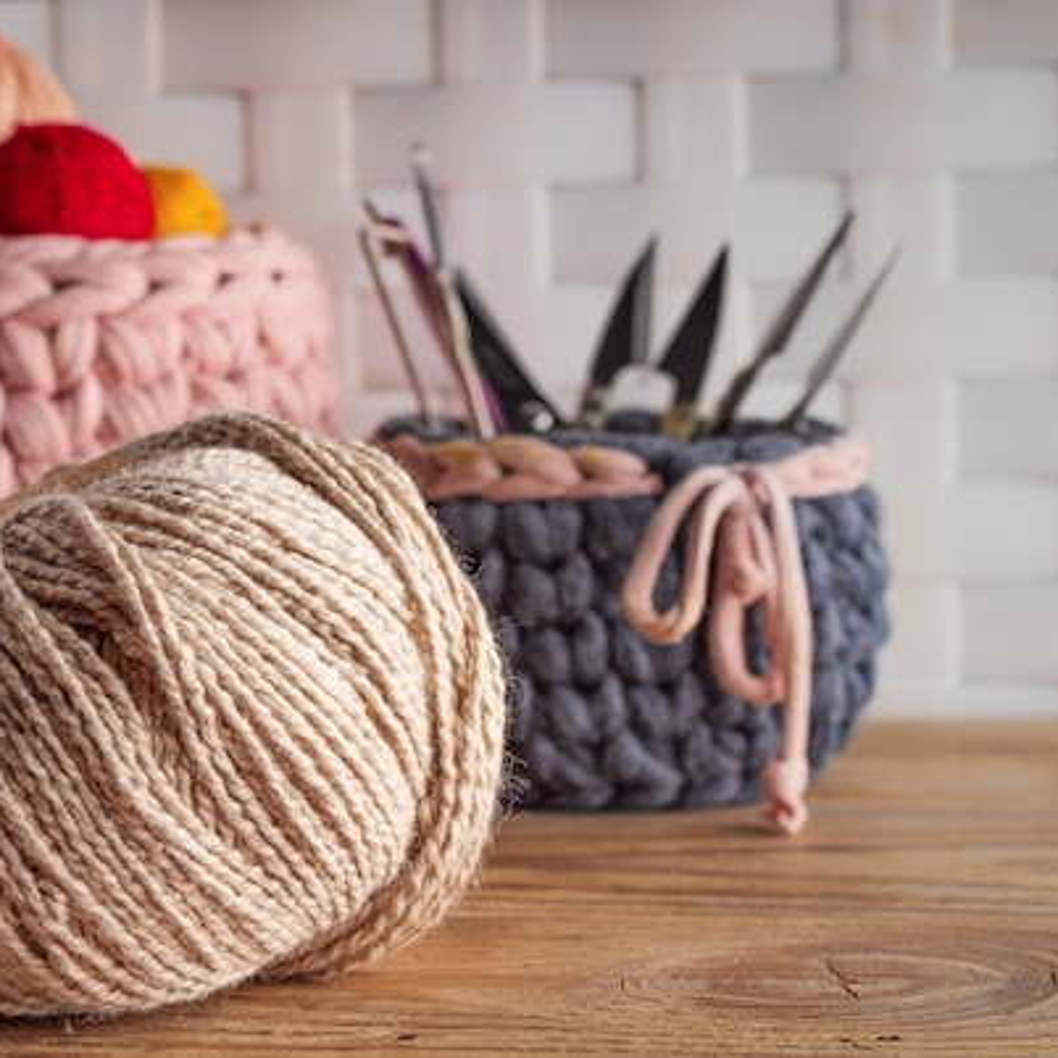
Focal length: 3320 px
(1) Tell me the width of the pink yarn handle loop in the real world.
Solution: 39 mm.
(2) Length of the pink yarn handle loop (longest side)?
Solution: 78 mm.
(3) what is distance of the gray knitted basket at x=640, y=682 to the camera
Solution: 707 mm.
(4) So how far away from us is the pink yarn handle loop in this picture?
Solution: 695 mm.
